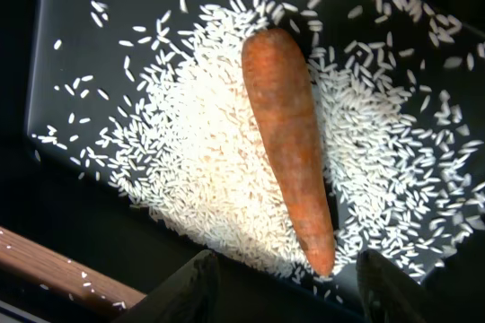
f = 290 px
Relative to my fingertips, how far to the side is the carrot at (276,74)?
left 0.3 cm
how far forward must the claw go to be level with the carrot
4.5 cm
In the gripper's own coordinates, how far up or down is the carrot from its approach axis?
up 5.3 cm
